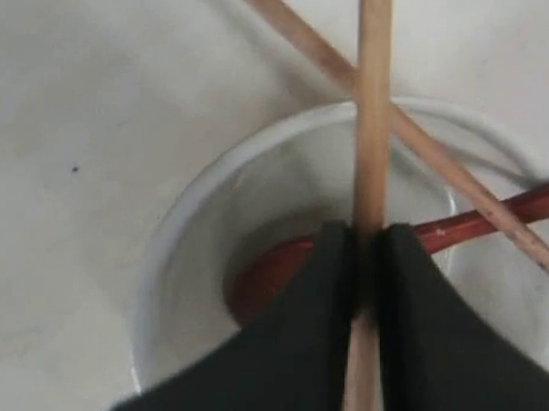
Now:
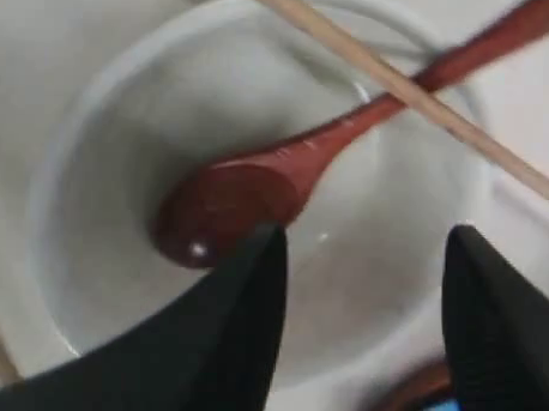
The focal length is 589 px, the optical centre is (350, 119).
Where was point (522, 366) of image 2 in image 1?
on the gripper
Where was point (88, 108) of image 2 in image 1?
[211, 190]
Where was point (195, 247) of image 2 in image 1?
hidden
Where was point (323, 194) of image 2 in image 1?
hidden
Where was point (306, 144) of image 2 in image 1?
hidden
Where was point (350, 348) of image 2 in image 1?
out of view
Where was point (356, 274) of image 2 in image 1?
hidden
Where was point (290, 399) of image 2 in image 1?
out of view
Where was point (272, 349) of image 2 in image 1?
on the gripper
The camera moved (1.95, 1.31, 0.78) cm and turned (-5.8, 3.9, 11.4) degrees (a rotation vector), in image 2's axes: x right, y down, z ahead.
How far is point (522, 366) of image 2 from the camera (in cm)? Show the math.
Match in image 1: it moves with the camera, so can't triangulate
Estimated depth: about 7.1 cm
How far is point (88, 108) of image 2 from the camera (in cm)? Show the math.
Match in image 1: (211, 190)
Lens distortion: small
Without the rotation = (211, 190) rotated by (5.8, -3.9, -11.4) degrees = (181, 161)
Shift in x = 181 - 88 = 93 px
Pixels from centre = 181 - 350 = -169 px
Depth = (focal length * move right - pixels from centre * move ahead) / shift = (589 * 1.95 - (-169) * 0.78) / 93 = (1148.55 - (-131.82)) / 93 = 1280.37 / 93 = 13.8 cm
